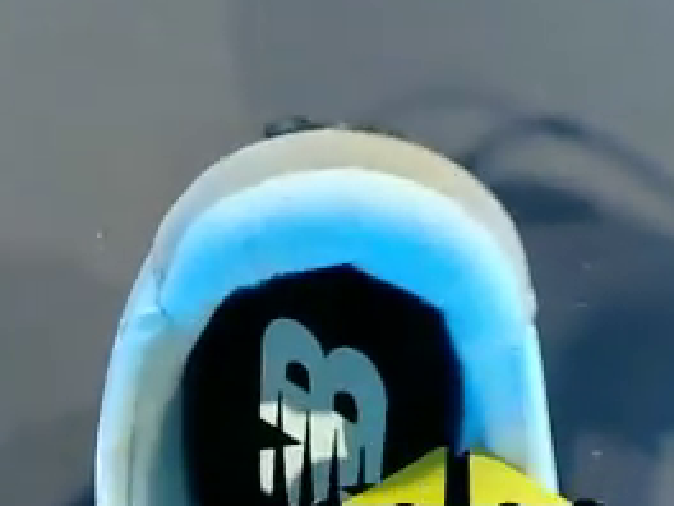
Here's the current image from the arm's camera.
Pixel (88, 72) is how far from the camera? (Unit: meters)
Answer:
Approximately 0.175 m.
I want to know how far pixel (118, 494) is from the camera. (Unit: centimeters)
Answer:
That's 8.1 cm.
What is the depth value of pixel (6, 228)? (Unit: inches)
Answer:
Depth: 6.5 in.
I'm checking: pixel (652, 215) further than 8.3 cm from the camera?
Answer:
Yes
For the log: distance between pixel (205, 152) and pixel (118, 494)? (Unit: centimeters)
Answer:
I get 12.0 cm.
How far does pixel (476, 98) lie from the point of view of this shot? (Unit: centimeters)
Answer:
19.0 cm or so.
